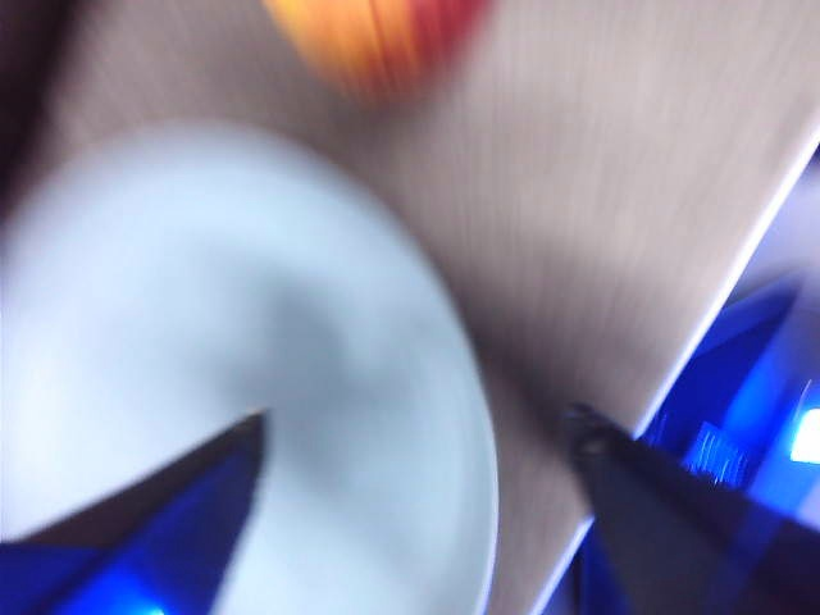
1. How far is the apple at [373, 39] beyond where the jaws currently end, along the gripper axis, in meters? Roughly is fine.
0.06
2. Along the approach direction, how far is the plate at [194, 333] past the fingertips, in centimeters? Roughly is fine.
8
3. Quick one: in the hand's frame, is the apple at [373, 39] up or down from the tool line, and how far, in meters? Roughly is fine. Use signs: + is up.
0.08
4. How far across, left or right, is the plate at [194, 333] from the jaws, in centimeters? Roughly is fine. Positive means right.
-8
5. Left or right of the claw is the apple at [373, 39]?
left
